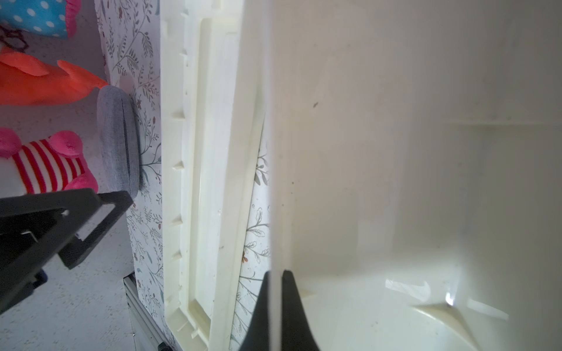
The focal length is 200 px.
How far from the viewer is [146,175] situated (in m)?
0.302

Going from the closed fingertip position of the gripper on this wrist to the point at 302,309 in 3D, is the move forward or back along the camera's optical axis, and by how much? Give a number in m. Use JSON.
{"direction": "back", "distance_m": 0.025}

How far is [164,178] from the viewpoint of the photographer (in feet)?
0.625

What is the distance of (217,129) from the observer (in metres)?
0.179

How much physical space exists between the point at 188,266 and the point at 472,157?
0.268 metres

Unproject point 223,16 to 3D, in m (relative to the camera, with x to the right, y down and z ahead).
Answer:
(-0.042, -0.110, 0.149)

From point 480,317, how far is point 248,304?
0.570ft

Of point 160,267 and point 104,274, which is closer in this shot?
point 160,267

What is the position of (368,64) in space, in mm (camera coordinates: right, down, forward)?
(42, -47, 91)

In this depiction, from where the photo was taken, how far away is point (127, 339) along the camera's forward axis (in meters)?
0.549

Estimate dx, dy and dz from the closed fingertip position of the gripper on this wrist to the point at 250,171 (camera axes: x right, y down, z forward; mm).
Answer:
(-24, -51, 64)

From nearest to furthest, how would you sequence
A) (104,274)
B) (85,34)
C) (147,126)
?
1. (147,126)
2. (85,34)
3. (104,274)

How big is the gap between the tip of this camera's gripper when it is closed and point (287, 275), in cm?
1.2

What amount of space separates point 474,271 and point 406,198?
0.131 feet

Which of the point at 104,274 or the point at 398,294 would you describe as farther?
the point at 104,274

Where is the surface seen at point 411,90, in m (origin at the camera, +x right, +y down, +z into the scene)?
(0.058, -0.033, 0.085)

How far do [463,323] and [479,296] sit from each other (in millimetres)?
15

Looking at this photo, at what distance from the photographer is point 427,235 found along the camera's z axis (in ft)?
0.309

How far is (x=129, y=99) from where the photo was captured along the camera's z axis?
10.98 inches

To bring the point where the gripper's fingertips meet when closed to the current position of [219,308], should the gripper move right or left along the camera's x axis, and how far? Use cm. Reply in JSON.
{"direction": "left", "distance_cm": 5.8}

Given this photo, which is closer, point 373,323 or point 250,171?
point 373,323

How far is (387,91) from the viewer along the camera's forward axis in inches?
3.52

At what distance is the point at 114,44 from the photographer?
0.968 feet

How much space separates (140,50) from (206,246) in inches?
9.52

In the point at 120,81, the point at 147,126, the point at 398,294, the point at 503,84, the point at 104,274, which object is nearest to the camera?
the point at 503,84

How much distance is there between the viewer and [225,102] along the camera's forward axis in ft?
0.547
